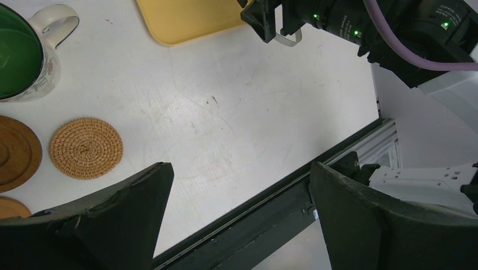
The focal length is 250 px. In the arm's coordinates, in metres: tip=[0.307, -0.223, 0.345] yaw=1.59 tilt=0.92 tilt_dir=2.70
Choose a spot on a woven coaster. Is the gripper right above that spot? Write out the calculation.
Woven coaster: pixel (85, 143)
Where the gripper would land: (149, 134)
Gap right in the image ≈ -0.097 m
Gap up in the image ≈ -0.012 m
Image right, in the arm's axes = (cos(yaw), sin(yaw)) = (cos(1.59), sin(1.59)) = (-0.019, 1.000)
Image up, in the arm's axes = (-sin(yaw), cos(yaw)) = (-1.000, -0.019)
Move = gap right × image right + gap up × image up = -0.097 × (-0.019, 1.000) + (-0.012) × (-1.000, -0.019) = (0.014, -0.097) m
New position = tip + move = (0.307, -0.223) + (0.014, -0.097) = (0.321, -0.320) m
Length of the move = √(0.014² + (-0.097)²) = 0.098 m
Lined up (within 0.02 m)? 0.098 ≥ 0.02, so no
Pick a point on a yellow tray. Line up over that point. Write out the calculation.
Yellow tray: pixel (181, 21)
Where the gripper would land: (149, 134)
Gap right in the image ≈ 0.057 m
Gap up in the image ≈ 0.201 m
Image right, in the arm's axes = (cos(yaw), sin(yaw)) = (cos(1.59), sin(1.59)) = (-0.019, 1.000)
Image up, in the arm's axes = (-sin(yaw), cos(yaw)) = (-1.000, -0.019)
Move = gap right × image right + gap up × image up = 0.057 × (-0.019, 1.000) + 0.201 × (-1.000, -0.019) = (-0.202, 0.053) m
New position = tip + move = (0.307, -0.223) + (-0.202, 0.053) = (0.105, -0.170) m
Length of the move = √((-0.202)² + 0.053²) = 0.209 m
Lined up before the move (within 0.02 m)? 0.209 ≥ 0.02, so no
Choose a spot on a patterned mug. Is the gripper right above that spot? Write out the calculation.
Patterned mug: pixel (18, 64)
Where the gripper would land: (149, 134)
Gap right in the image ≈ -0.169 m
Gap up in the image ≈ 0.100 m
Image right, in the arm's axes = (cos(yaw), sin(yaw)) = (cos(1.59), sin(1.59)) = (-0.019, 1.000)
Image up, in the arm's axes = (-sin(yaw), cos(yaw)) = (-1.000, -0.019)
Move = gap right × image right + gap up × image up = -0.169 × (-0.019, 1.000) + 0.100 × (-1.000, -0.019) = (-0.097, -0.171) m
New position = tip + move = (0.307, -0.223) + (-0.097, -0.171) = (0.210, -0.394) m
Length of the move = √((-0.097)² + (-0.171)²) = 0.197 m
Lined up (within 0.02 m)? 0.197 ≥ 0.02, so no
